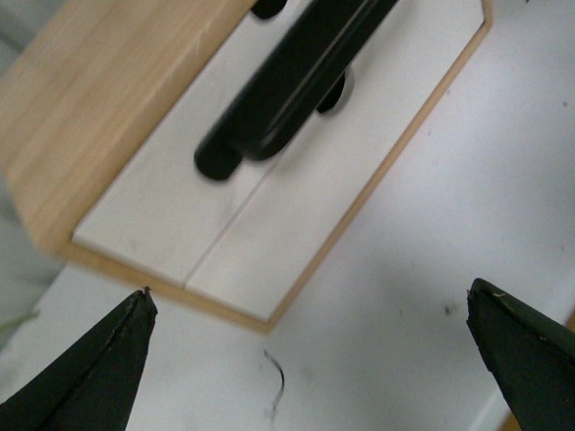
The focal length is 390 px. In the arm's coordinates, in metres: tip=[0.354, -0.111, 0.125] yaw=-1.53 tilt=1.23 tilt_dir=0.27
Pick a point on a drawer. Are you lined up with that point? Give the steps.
Drawer: at (166, 206)
Spot straight below the gripper: (443, 403)
Gap right in the image ≈ -0.088 m
Gap up in the image ≈ 0.076 m
Image right, in the arm's axes = (cos(yaw), sin(yaw)) = (cos(-1.53), sin(-1.53)) = (0.041, -0.999)
Image up, in the arm's axes = (-sin(yaw), cos(yaw)) = (0.999, 0.041)
Move = gap right × image right + gap up × image up = -0.088 × (0.041, -0.999) + 0.076 × (0.999, 0.041) = (0.072, 0.091) m
New position = tip + move = (0.354, -0.111) + (0.072, 0.091) = (0.426, -0.020) m
Length of the move = √(0.072² + 0.091²) = 0.116 m
Lined up (within 0.02 m)? 0.116 ≥ 0.02, so no
